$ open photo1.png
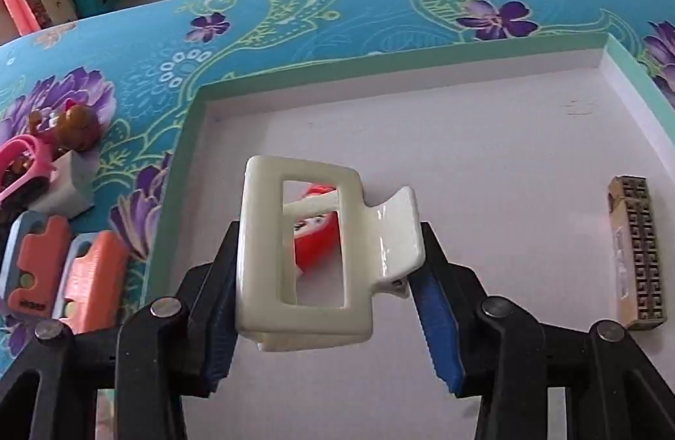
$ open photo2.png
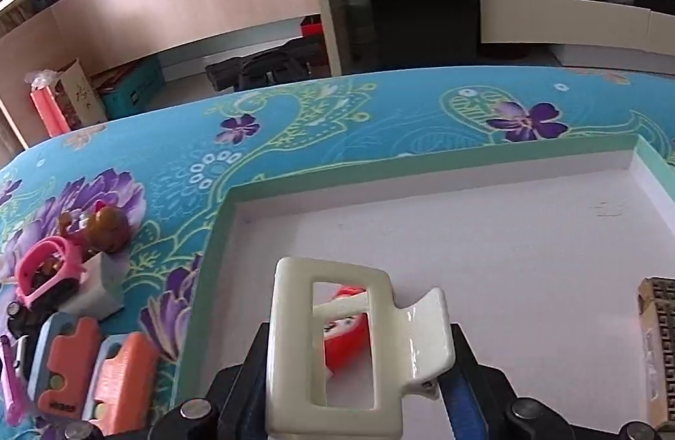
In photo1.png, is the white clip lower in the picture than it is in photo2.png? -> no
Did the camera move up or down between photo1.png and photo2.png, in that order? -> up
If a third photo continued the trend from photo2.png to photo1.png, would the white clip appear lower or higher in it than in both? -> higher
